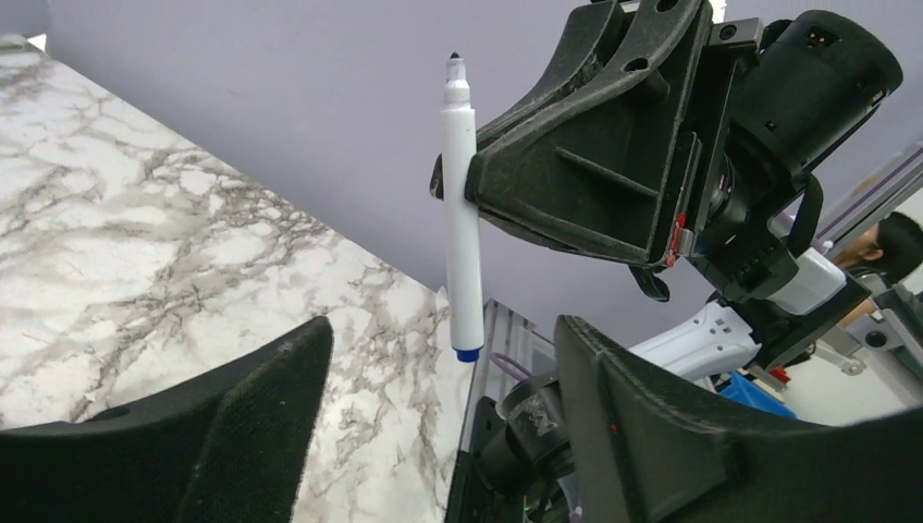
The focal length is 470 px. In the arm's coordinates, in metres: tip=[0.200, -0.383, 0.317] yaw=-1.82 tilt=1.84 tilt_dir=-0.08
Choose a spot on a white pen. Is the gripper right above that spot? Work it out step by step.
White pen: pixel (463, 256)
Where the gripper would land: (442, 325)
Gap right in the image ~ -0.011 m (measured in the arm's xy plane; from this camera angle, the point appears right of the landing spot)
Gap up in the image ~ -0.009 m (measured in the arm's xy plane; from this camera angle, the point appears above the landing spot)
Image right, in the arm's axes = (cos(yaw), sin(yaw)) = (cos(-1.82), sin(-1.82)) = (-0.247, -0.969)
Image up, in the arm's axes = (-sin(yaw), cos(yaw)) = (0.969, -0.247)
Move = gap right * image right + gap up * image up = -0.011 * (-0.247, -0.969) + (-0.009) * (0.969, -0.247) = (-0.006, 0.013) m
Goal = tip + move = (0.200, -0.383) + (-0.006, 0.013) = (0.194, -0.370) m
Distance to move = sqrt((-0.006)**2 + 0.013**2) = 0.014 m
Lined up (within 0.02 m)? 0.014 < 0.02, so yes
